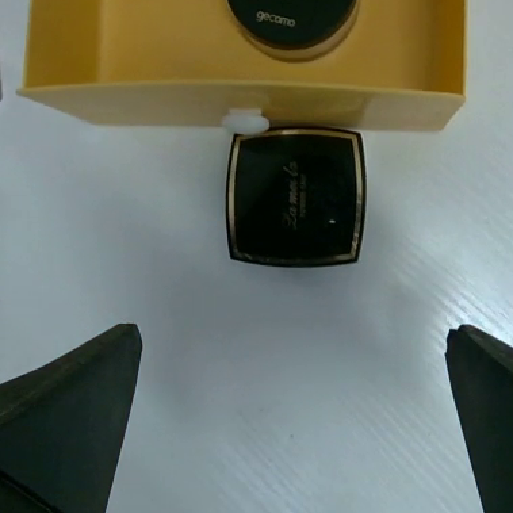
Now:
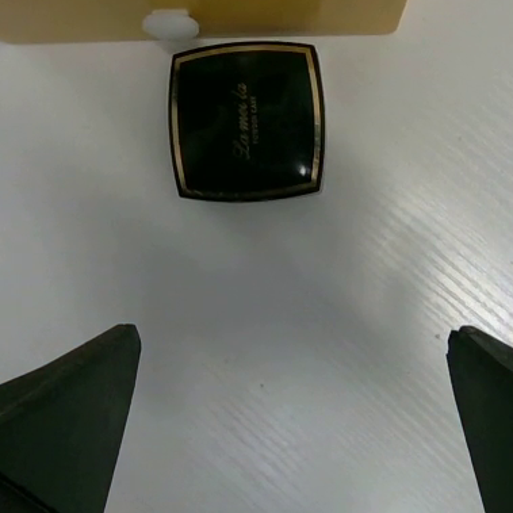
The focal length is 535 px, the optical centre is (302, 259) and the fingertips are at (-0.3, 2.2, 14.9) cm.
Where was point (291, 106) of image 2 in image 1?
[337, 185]
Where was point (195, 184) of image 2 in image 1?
[246, 248]
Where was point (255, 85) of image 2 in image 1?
[305, 165]
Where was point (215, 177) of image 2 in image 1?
[264, 244]
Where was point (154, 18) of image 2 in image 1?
[232, 117]
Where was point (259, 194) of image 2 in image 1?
[302, 261]
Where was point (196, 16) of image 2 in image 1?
[267, 114]
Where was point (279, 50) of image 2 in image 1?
[328, 135]
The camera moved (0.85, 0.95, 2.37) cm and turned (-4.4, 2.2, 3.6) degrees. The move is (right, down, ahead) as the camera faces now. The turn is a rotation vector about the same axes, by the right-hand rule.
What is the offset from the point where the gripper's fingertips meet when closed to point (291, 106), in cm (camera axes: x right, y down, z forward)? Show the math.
Same point in image 1: (337, 185)
Lens distortion: small
With the camera's turn undone = (337, 185) rotated by (4.4, -2.2, -3.6) degrees = (311, 141)
Disparity in y = 141 − 106 = 35 px
Pixels from centre = 141 − 259 = -118 px
Depth = (focal length × move down − pixels from centre × move ahead) ÷ disparity = (535 × 0.95 − (-118) × 2.37) ÷ 35 = (508.25 − (-279.66)) ÷ 35 = 787.91 ÷ 35 = 22.5 cm
Right of the camera = (x − centre x) × depth ÷ focal length = (291 − 302) × 22.5 ÷ 535 = -0.5 cm
Down from the camera = (y − centre y) × depth ÷ focal length = (106 − 259) × 22.5 ÷ 535 = -6.4 cm
Offset = (right, down, depth) − fingertips = (-0.5, -6.4, 22.5) − (-0.3, 2.2, 14.9) = (-0.2, -8.6, 7.6) cm
Is that point where the fingertips would close? no
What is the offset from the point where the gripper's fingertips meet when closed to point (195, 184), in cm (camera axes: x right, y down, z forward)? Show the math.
Same point in image 1: (246, 248)
Lens distortion: small
With the camera's turn undone = (246, 248) rotated by (4.4, -2.2, -3.6) degrees = (223, 211)
Disparity in x = 223 − 195 = 28 px
Pixels from centre = 223 − 302 = -79 px
Depth = (focal length × move right − pixels from centre × move ahead) ÷ disparity = (535 × 0.85 − (-79) × 2.37) ÷ 28 = (454.75 − (-187.23)) ÷ 28 = 641.98 ÷ 28 = 22.9 cm
Right of the camera = (x − centre x) × depth ÷ focal length = (195 − 302) × 22.9 ÷ 535 = -4.6 cm
Down from the camera = (y − centre y) × depth ÷ focal length = (184 − 259) × 22.9 ÷ 535 = -3.2 cm
Offset = (right, down, depth) − fingertips = (-4.6, -3.2, 22.9) − (-0.3, 2.2, 14.9) = (-4.3, -5.4, 8.0) cm
Is that point where the fingertips would close? no
